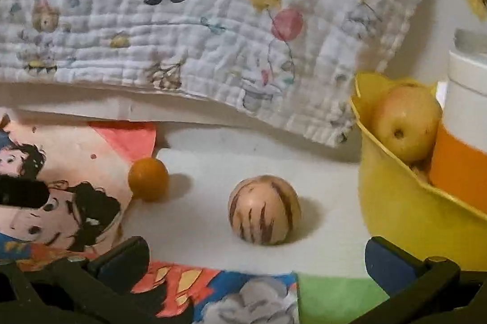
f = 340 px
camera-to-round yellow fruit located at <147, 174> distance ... 25.3cm.
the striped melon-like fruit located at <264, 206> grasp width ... 4.9cm.
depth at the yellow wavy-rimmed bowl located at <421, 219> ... 16.5cm.
